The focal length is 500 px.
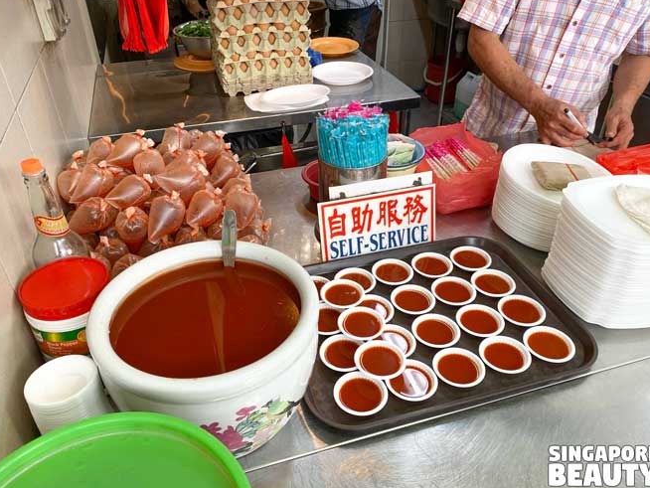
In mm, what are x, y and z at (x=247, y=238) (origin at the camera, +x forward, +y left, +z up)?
(1073, 166, 13)

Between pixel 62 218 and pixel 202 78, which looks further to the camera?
pixel 202 78

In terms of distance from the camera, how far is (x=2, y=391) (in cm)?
75

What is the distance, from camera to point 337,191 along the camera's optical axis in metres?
1.14

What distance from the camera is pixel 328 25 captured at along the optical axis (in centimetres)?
474

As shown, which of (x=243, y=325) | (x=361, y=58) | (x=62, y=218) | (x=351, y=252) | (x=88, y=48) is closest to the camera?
(x=243, y=325)

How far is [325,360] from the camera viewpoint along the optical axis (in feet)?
3.06

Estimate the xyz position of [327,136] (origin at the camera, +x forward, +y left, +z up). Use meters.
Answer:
(1.11, -0.01, 0.24)

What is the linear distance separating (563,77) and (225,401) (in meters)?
1.95

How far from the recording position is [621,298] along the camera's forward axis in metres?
0.97

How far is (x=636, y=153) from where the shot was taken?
1.46 metres

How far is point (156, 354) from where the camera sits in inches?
27.9

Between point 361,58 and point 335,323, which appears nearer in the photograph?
point 335,323

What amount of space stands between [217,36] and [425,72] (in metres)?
3.52

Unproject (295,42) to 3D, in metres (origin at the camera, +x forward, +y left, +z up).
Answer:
(2.28, 0.13, 0.93)

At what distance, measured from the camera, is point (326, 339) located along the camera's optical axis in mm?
980

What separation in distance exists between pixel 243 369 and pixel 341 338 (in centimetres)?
37

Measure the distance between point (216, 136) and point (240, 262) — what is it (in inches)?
22.3

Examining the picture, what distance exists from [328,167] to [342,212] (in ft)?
0.40

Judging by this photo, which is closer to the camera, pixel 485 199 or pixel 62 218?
pixel 62 218

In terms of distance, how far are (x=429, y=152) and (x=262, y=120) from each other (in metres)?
0.94

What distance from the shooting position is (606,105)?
3.41 meters

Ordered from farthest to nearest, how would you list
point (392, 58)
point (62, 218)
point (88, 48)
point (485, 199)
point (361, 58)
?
1. point (392, 58)
2. point (361, 58)
3. point (88, 48)
4. point (485, 199)
5. point (62, 218)
